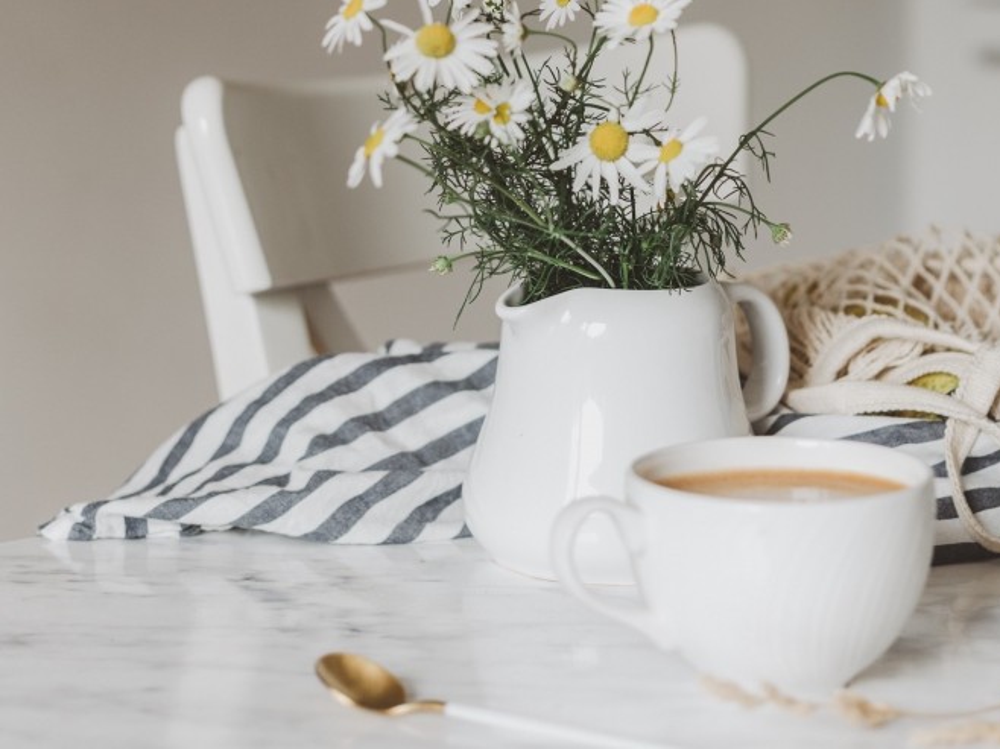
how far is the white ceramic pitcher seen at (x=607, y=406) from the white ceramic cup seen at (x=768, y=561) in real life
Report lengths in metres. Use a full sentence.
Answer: The distance separating the white ceramic cup seen at (x=768, y=561) and the white ceramic pitcher seen at (x=607, y=406) is roughly 0.151 metres.
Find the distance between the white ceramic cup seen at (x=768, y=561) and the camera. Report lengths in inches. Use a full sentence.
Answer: Seen from the camera, the white ceramic cup seen at (x=768, y=561) lies at a depth of 31.0 inches.
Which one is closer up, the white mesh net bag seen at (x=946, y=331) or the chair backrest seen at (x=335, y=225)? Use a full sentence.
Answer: Of the two, the white mesh net bag seen at (x=946, y=331) and the chair backrest seen at (x=335, y=225), the one nearest the camera is the white mesh net bag.
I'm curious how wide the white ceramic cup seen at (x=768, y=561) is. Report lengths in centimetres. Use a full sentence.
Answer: From the image, the width of the white ceramic cup seen at (x=768, y=561) is estimated at 8.7 centimetres.
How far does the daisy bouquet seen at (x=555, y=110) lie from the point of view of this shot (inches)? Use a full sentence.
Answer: The depth of the daisy bouquet seen at (x=555, y=110) is 37.0 inches.
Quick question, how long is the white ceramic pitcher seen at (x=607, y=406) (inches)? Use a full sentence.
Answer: The actual length of the white ceramic pitcher seen at (x=607, y=406) is close to 5.8 inches.
